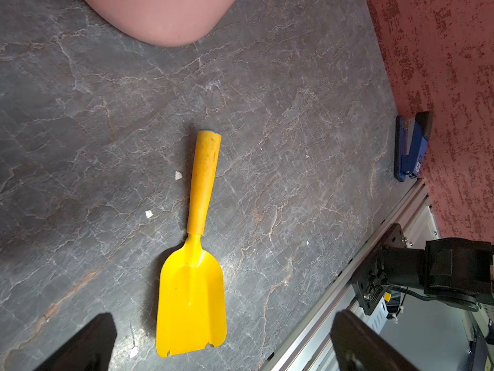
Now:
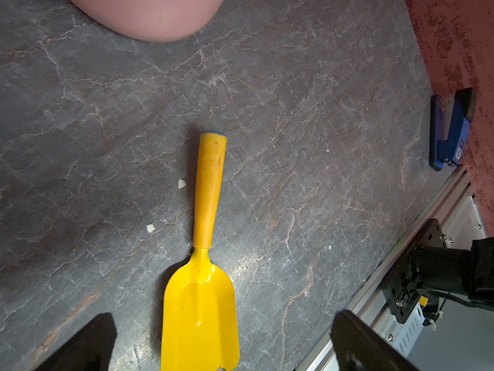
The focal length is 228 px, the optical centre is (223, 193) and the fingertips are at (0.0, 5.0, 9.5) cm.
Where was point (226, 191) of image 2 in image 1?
[218, 185]
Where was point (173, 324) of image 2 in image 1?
[167, 302]
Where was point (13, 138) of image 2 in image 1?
[26, 121]
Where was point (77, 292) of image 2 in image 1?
[79, 269]
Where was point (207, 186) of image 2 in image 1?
[202, 177]
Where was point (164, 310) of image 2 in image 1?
[159, 289]
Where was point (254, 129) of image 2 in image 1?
[244, 131]
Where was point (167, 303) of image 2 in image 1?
[162, 283]
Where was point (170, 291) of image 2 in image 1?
[165, 273]
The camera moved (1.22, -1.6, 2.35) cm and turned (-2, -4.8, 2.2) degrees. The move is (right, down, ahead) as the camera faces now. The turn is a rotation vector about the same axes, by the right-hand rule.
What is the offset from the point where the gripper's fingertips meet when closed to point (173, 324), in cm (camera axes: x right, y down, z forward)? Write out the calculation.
Match in image 1: (167, 302)
Lens distortion: small
Corrected for the turn = (167, 302) rotated by (2, 4.8, -2.2) degrees = (192, 292)
Parallax in y = 292 - 324 = -32 px
Pixels from centre = 292 - 193 = 99 px
Depth = (focal length * move down - pixels from centre * move ahead) / parallax = (228 * (-1.6) - 99 * 2.35) / (-32) = (-364.8 - 232.65) / (-32) = -597.45 / (-32) = 18.7 cm
Right of the camera ~ -4.1 cm
Down from the camera ~ 10.0 cm
From the fingertips = (right, down, depth) - fingertips = (-4.1, 10.0, 18.7) - (0.0, 5.0, 9.5) = (-4.1, 5.0, 9.2) cm
Between the fingers? no
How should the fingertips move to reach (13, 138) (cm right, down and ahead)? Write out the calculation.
Match in image 1: (26, 121)
Lens distortion: small
Corrected for the turn = (26, 121) rotated by (2, 4.8, -2.2) degrees = (53, 124)
Parallax in x = 53 - 13 = 40 px
Pixels from centre = 53 - 223 = -170 px
Depth = (focal length * move right - pixels from centre * move ahead) / parallax = (228 * 1.22 - (-170) * 2.35) / 40 = (278.16 - (-399.5)) / 40 = 677.66 / 40 = 16.9 cm
Right of the camera ~ -15.6 cm
Down from the camera ~ -3.8 cm
From the fingertips = (right, down, depth) - fingertips = (-15.6, -3.8, 16.9) - (0.0, 5.0, 9.5) = (-15.6, -8.8, 7.4) cm
Between the fingers? no
